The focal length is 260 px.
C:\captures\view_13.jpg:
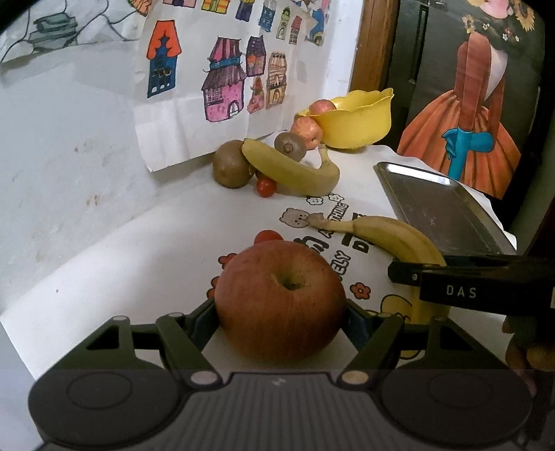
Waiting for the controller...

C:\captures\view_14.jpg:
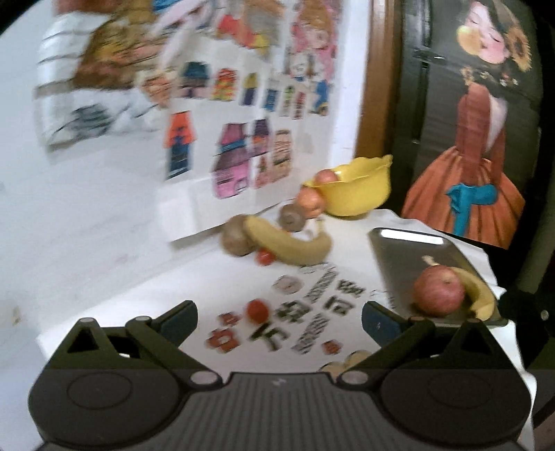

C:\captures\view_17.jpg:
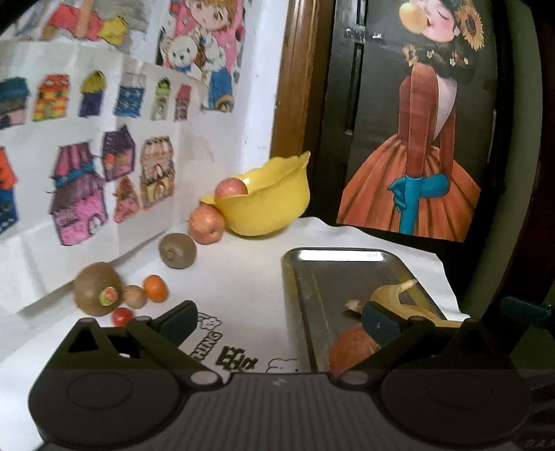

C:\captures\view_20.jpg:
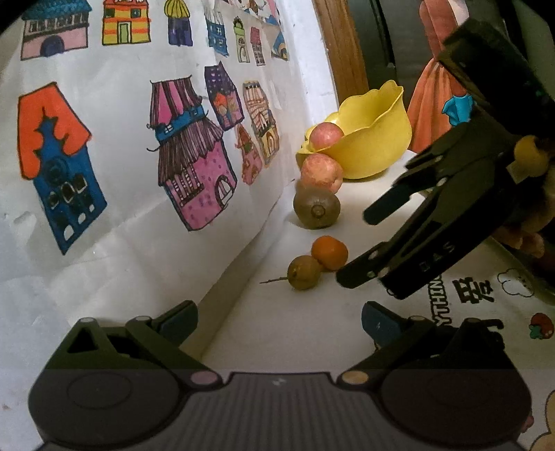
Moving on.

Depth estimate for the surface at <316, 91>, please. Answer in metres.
~0.515 meters.

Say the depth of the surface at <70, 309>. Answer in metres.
~0.088 meters.

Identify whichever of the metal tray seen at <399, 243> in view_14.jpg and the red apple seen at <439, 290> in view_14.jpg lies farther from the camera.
The metal tray.

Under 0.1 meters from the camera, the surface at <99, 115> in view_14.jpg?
No.

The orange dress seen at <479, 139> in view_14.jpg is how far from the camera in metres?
~0.713 meters.

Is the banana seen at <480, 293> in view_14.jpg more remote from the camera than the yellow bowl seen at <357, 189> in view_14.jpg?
No.

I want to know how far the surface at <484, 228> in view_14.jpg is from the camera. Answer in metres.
~0.836 meters.

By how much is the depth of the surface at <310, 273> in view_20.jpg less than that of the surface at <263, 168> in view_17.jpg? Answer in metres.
0.354 meters.

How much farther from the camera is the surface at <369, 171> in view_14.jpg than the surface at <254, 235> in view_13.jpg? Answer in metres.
0.390 meters.

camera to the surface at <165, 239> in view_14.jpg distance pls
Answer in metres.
~0.302 meters.

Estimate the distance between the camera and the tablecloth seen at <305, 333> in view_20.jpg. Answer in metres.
~0.177 meters.

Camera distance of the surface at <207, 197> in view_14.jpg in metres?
~0.342 meters.

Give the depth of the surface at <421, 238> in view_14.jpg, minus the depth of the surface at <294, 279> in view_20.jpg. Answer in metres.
0.304 meters.

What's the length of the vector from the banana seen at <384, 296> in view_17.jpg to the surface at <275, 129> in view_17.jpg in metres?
~0.470 meters.

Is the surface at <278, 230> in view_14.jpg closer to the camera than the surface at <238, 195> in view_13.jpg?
No.

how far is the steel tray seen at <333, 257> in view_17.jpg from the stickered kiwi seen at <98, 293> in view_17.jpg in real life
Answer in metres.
~0.358 meters.

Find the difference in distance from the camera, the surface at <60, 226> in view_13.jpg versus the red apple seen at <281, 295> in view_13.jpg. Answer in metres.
~0.043 meters.

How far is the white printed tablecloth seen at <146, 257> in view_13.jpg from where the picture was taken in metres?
~0.195 meters.

